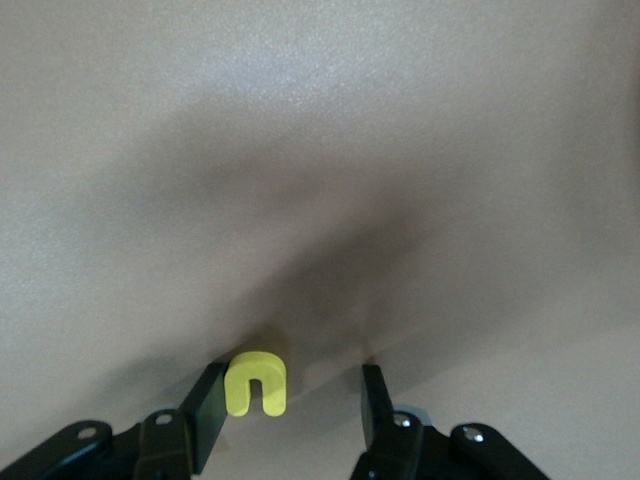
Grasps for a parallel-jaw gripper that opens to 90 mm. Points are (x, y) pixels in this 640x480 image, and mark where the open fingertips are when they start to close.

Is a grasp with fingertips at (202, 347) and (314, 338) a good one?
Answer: No

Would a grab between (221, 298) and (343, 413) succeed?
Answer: No

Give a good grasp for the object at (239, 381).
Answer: [[204, 378], [313, 380]]

